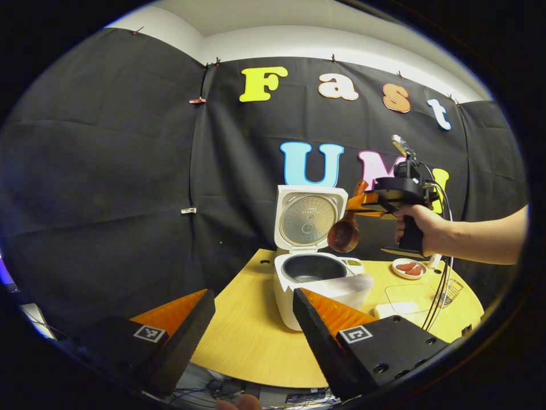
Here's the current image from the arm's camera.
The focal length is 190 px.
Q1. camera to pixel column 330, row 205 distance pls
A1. 0.581 meters.

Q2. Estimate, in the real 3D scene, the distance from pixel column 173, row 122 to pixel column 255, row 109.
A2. 0.457 meters.

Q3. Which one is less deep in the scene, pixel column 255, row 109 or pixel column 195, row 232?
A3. Pixel column 255, row 109.

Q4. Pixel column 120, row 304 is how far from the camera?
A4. 0.462 meters.

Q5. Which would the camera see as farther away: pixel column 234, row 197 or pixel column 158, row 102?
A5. Pixel column 234, row 197.

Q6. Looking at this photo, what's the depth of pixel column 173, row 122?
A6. 0.742 meters.

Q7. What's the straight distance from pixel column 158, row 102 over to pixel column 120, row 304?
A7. 1.087 meters.

